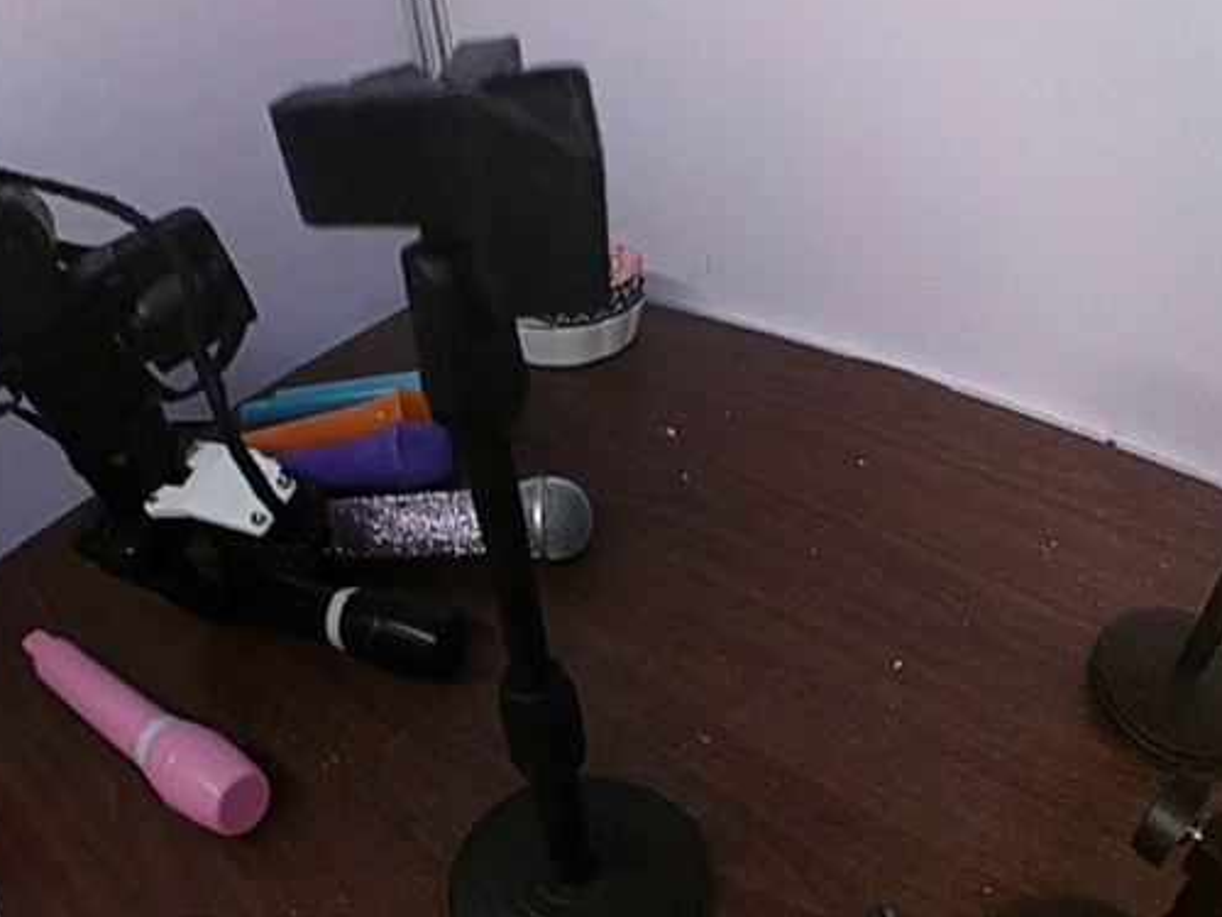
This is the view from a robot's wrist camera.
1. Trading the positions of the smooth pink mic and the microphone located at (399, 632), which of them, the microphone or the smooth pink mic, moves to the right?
the smooth pink mic
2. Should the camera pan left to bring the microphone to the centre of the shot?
yes
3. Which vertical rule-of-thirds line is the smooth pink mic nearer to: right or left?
left
